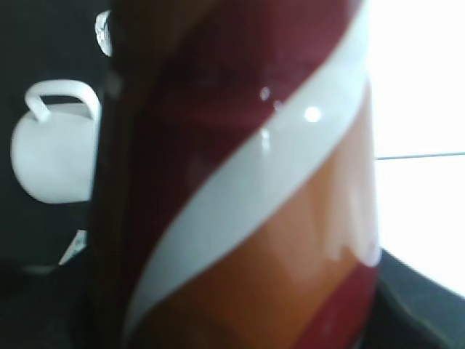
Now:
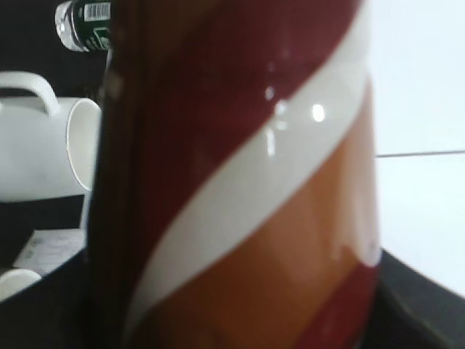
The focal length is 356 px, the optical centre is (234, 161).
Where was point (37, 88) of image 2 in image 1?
[82, 94]
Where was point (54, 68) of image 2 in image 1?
[96, 75]
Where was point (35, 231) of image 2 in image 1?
[78, 231]
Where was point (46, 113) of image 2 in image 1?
[90, 119]
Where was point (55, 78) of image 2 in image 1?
[96, 84]
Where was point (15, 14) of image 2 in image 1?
[59, 24]
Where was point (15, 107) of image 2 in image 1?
[61, 113]
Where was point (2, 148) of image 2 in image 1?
[50, 152]
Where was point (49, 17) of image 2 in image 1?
[91, 27]
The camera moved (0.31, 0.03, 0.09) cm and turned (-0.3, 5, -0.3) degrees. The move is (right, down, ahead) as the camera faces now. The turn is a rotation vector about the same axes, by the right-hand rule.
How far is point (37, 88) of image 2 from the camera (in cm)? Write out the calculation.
Match in image 1: (82, 94)
Lens distortion: small
Without the rotation = (82, 94) rotated by (0.3, -5, 0.3) degrees = (44, 88)
Parallax in x = 44 − 37 = 7 px, too small to triangulate
Estimated depth ≈ 22.1 cm
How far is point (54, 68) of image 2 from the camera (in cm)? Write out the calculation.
Match in image 1: (96, 75)
Lens distortion: small
Without the rotation = (96, 75) rotated by (0.3, -5, 0.3) degrees = (59, 69)
Parallax in x = 59 − 54 = 5 px, too small to triangulate
Estimated depth ≈ 35.3 cm
